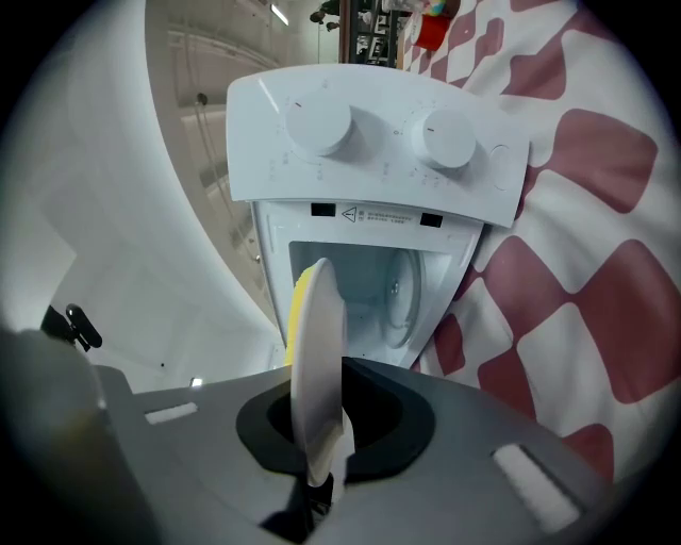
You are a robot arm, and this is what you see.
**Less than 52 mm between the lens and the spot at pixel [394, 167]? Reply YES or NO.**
NO

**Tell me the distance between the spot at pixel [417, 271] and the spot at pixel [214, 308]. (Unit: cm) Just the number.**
295.1

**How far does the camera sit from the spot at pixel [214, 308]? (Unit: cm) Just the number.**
218.1

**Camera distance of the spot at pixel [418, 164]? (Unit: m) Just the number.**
0.088

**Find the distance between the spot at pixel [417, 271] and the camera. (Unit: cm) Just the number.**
23.9

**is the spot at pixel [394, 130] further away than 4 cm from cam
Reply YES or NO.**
YES

